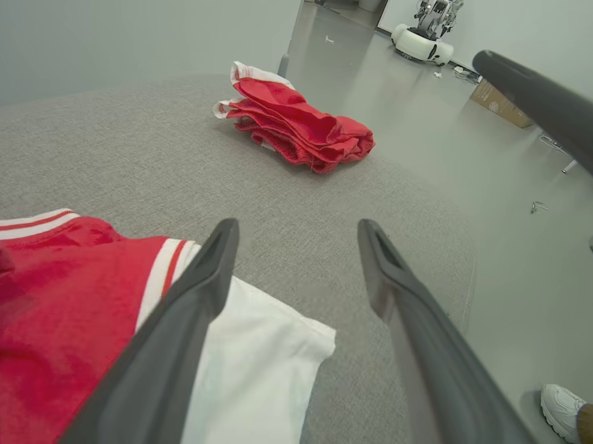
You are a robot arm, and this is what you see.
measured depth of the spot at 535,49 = 298.5 cm
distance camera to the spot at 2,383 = 11.7 cm
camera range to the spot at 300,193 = 30.6 cm
